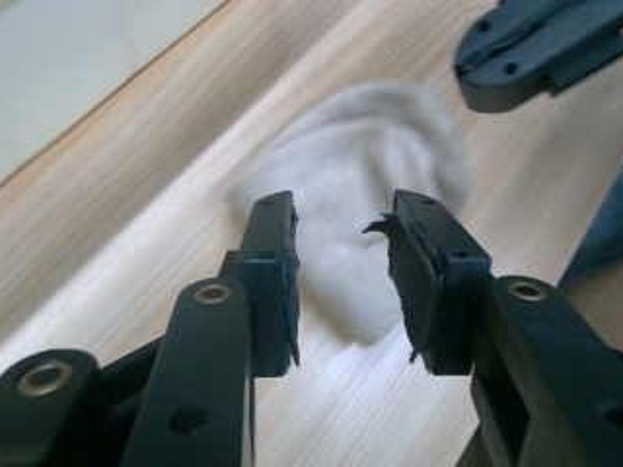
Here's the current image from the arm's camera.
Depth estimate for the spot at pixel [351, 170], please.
0.199 m
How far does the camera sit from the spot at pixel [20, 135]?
0.146 m
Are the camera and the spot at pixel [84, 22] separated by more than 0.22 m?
nope
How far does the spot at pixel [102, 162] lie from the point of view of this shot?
0.174 m
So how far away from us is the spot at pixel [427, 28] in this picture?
0.230 m
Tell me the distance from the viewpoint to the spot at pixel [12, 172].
0.159 m
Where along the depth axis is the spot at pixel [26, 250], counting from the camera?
0.160 m
